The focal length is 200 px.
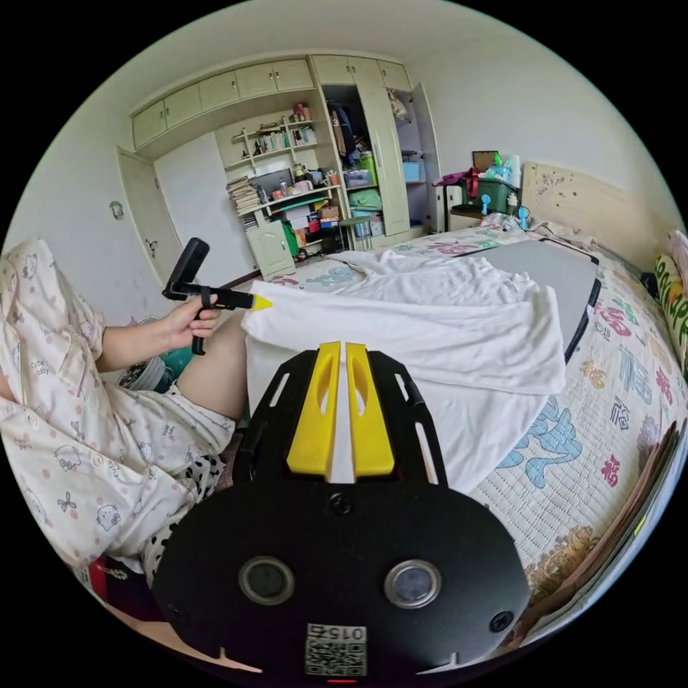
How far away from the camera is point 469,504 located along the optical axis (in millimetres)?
41

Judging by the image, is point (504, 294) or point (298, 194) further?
point (298, 194)

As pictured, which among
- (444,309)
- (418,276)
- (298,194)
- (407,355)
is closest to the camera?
(407,355)

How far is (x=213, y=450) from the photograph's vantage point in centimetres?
50.2

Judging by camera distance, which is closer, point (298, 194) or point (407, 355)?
point (407, 355)

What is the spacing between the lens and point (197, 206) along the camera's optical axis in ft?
7.402

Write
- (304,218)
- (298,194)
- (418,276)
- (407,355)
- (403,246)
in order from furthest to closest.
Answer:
(304,218) > (298,194) > (403,246) > (418,276) > (407,355)

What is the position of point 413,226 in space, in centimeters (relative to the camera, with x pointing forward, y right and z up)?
(326.0, 127.8, 231.9)

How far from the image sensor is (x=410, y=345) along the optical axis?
422 millimetres

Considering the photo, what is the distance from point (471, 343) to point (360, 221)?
263.9cm

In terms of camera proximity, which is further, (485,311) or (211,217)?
(211,217)

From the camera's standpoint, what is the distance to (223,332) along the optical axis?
601mm

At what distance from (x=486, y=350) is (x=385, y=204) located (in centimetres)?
337.2

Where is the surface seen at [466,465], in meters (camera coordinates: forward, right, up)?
(0.230, 0.173, -0.164)

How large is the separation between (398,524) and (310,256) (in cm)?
391.7

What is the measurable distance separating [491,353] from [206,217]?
3.963 metres

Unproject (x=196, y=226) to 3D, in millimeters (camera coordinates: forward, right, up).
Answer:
(2429, -2464, 2045)

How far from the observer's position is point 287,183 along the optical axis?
7.864 ft

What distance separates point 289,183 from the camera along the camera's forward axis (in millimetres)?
2411

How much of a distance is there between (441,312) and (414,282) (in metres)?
0.218

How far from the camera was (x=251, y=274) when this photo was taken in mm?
3333

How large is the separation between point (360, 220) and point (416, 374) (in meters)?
2.731

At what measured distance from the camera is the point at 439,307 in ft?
1.637
